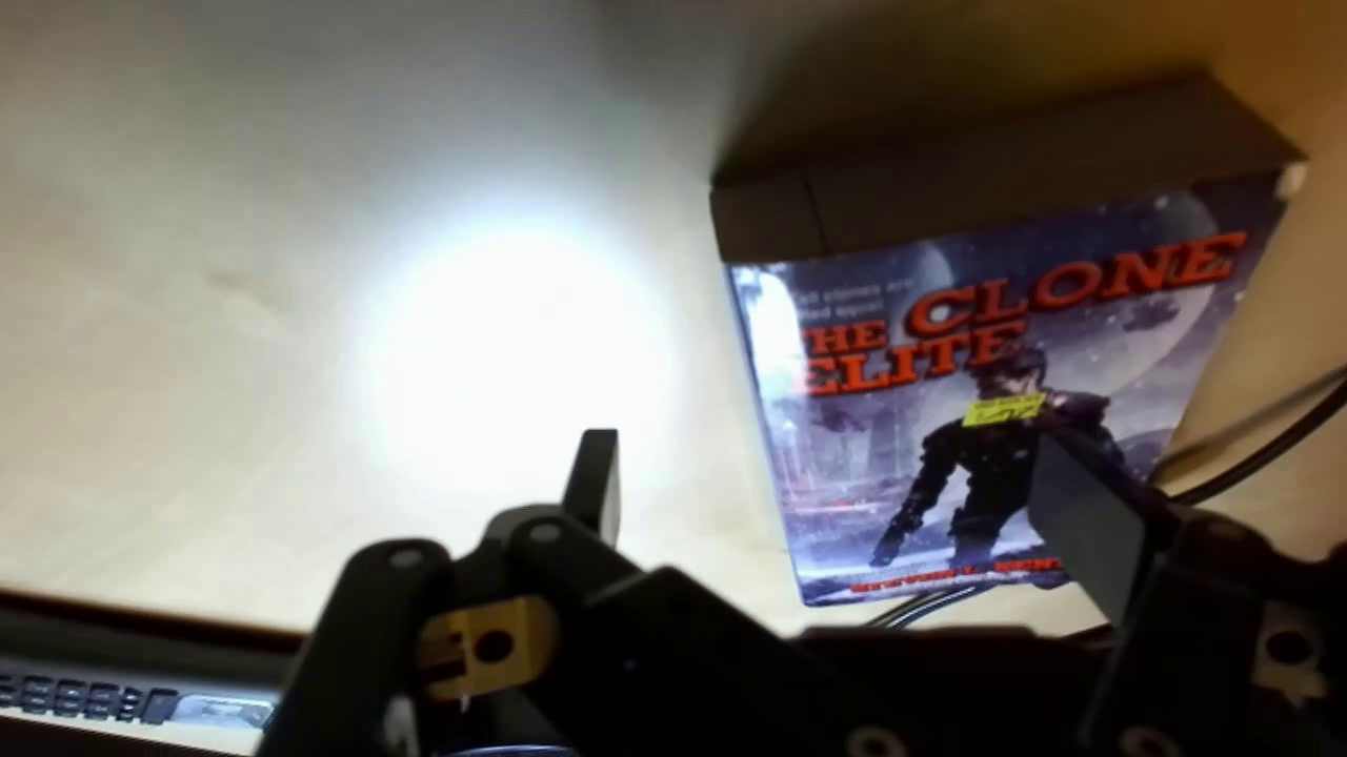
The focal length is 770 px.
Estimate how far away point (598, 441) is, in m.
0.150
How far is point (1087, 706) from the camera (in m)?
0.075
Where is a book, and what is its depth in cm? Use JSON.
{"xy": [951, 329], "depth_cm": 16.4}
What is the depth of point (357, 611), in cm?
9.7
